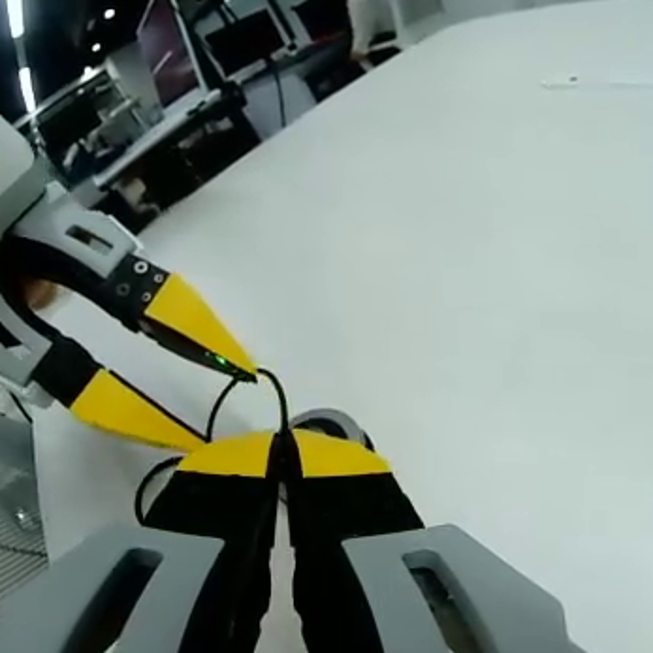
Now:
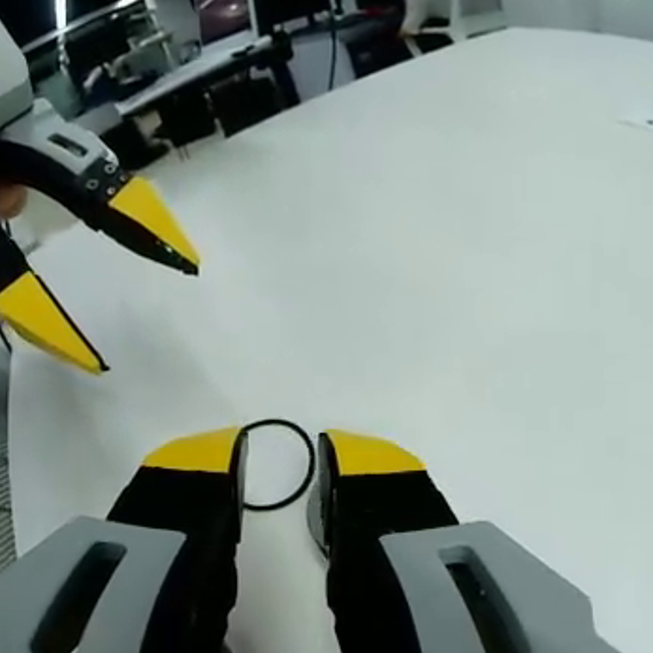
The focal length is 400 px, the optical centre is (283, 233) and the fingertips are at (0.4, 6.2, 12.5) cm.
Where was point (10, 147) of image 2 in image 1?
[29, 243]
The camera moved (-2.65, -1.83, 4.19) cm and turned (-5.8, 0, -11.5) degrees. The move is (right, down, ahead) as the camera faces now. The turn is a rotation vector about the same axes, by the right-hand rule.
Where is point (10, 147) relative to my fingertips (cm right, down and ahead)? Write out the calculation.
Match in image 1: (29, 243)
Lens distortion: too large to triangulate
Depth ≈ 16.1 cm
Right of the camera ≈ -13.5 cm
Down from the camera ≈ -4.2 cm
From the fingertips = (right, down, depth) - fingertips = (-13.5, -4.2, 16.1) - (0.4, 6.2, 12.5) = (-13.9, -10.4, 3.6) cm
Would closing now pinch that exact spot? no
